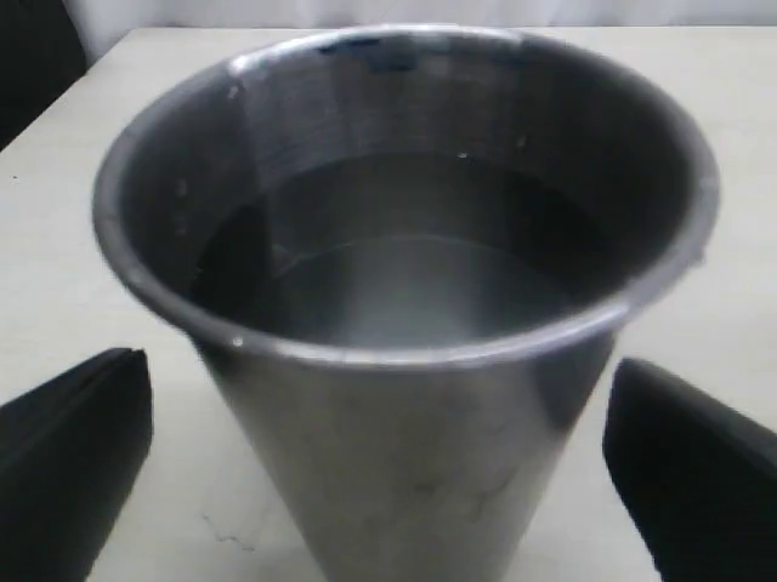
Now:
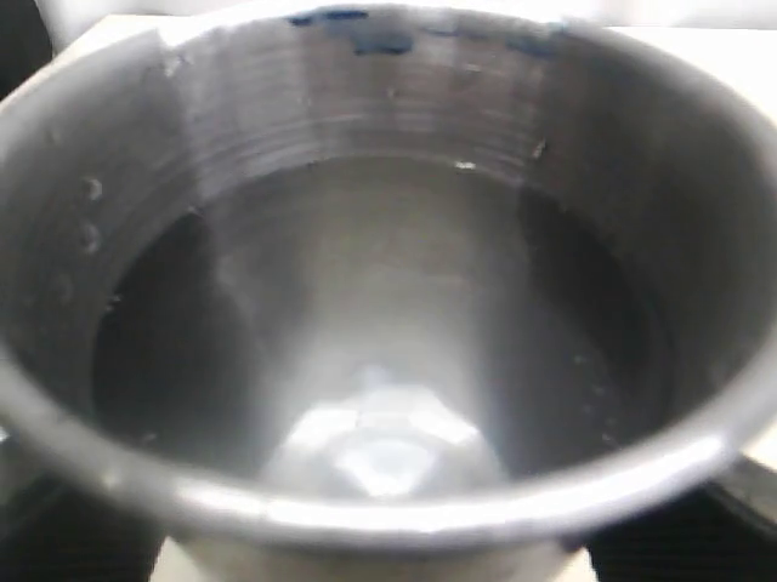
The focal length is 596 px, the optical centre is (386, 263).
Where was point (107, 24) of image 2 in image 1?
[137, 39]
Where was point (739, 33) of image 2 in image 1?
[734, 32]
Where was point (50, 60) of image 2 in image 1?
[86, 71]
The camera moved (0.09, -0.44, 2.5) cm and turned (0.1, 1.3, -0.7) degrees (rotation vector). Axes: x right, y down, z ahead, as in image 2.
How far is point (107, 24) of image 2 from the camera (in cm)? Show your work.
Same point in image 1: (137, 39)
Lens distortion: small
With the camera's turn undone = (137, 39) rotated by (-0.1, -1.3, 0.7) degrees = (124, 35)
Disparity in x = 124 - 107 = 17 px
Pixels from centre = 124 - 386 = -262 px
Depth = (focal length * move right - pixels from centre * move ahead) / disparity = (596 * 0.09 - (-262) * 2.5) / 17 = (53.64 - (-655)) / 17 = 708.64 / 17 = 41.7 cm
